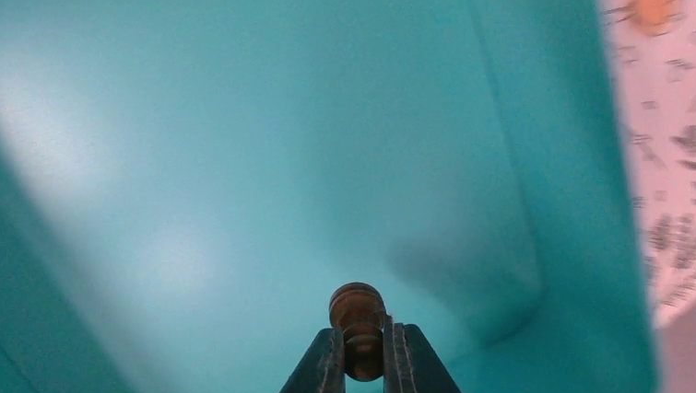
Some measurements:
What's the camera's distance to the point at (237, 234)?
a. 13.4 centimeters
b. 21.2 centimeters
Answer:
a. 13.4 centimeters
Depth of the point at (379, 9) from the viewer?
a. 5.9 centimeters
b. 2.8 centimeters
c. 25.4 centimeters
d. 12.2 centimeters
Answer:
d. 12.2 centimeters
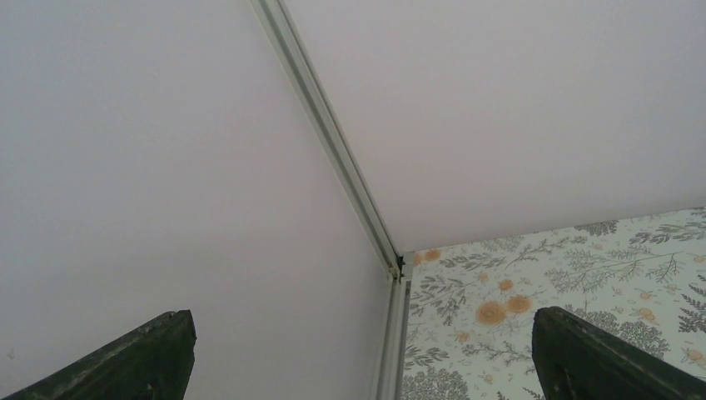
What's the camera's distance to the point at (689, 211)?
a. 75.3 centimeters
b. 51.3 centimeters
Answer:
b. 51.3 centimeters
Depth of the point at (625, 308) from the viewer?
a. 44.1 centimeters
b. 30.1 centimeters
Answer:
a. 44.1 centimeters
